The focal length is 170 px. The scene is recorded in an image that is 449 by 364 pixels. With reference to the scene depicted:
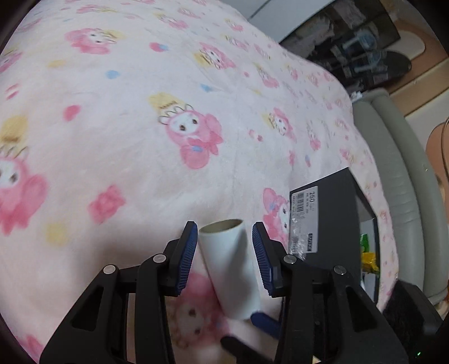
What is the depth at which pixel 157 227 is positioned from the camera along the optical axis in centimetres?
12.6

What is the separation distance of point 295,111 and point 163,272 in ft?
1.458

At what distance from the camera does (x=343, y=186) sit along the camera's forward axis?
0.193 m

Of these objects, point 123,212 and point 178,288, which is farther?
point 123,212

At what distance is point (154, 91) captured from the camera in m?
0.166

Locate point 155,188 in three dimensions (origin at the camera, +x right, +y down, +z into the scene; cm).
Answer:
(-5.6, 0.5, 13.5)

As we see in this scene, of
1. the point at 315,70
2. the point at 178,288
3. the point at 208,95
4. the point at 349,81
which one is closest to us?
the point at 178,288

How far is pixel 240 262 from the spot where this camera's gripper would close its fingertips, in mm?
35

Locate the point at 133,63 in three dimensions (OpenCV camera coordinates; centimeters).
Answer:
(-11.5, -15.3, 16.0)

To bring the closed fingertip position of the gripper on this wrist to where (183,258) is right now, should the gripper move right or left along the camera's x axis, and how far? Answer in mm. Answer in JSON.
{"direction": "left", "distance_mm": 21}

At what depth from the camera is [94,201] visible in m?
0.102

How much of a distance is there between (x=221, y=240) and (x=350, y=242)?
0.510ft

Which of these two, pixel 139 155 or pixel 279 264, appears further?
pixel 139 155

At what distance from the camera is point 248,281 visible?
0.134m

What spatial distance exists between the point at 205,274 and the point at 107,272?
3.61 inches

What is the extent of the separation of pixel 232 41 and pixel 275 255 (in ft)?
1.716

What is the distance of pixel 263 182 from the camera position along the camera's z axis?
8.46 inches

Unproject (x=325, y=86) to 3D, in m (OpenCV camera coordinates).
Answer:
(0.573, -0.538, 0.733)

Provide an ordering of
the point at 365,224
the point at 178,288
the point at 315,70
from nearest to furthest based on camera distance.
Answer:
the point at 178,288 → the point at 365,224 → the point at 315,70

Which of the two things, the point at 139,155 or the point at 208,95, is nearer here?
the point at 139,155

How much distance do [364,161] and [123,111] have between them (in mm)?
846

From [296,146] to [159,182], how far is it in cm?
27.3

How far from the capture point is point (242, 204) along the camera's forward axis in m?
0.183

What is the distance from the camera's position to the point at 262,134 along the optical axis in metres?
0.255

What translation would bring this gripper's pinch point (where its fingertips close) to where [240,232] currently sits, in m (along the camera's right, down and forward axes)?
(0.014, 0.006, 0.004)

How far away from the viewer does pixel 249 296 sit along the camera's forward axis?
0.131 m

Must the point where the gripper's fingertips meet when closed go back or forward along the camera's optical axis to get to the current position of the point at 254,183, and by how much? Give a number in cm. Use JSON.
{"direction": "forward", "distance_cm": 7.4}
